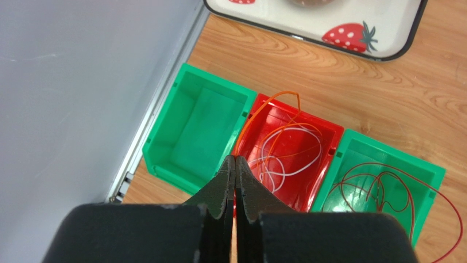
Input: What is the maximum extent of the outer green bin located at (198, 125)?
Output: End to end, the outer green bin located at (198, 125) spans about 7.0 in.
